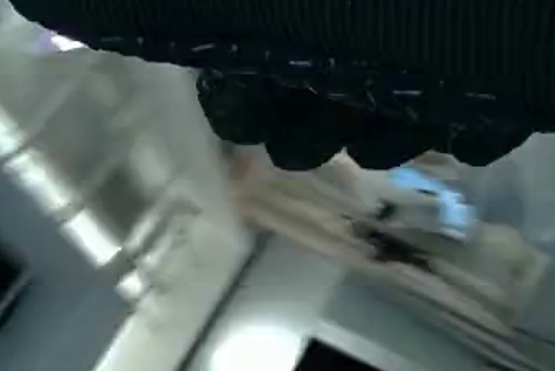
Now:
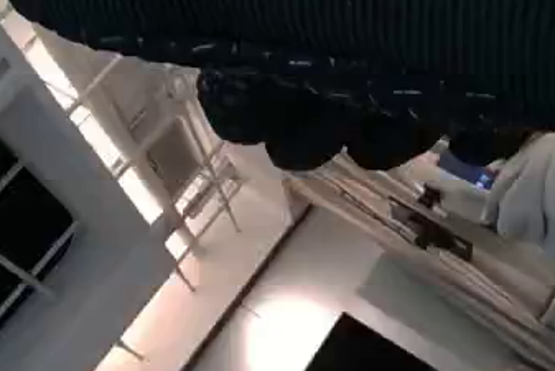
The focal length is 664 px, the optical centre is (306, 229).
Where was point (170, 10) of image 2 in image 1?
on the gripper
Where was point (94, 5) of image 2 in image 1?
on the gripper
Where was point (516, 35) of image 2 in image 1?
on the gripper
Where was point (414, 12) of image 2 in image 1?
on the gripper
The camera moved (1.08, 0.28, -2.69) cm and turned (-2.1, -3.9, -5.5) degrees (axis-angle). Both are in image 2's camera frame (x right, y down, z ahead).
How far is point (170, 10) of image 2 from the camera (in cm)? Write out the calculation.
Match in image 1: it moves with the camera, so can't triangulate
Estimated depth ~ 7.7 cm
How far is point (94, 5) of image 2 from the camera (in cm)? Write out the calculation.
Match in image 1: it moves with the camera, so can't triangulate
Estimated depth ~ 8.1 cm
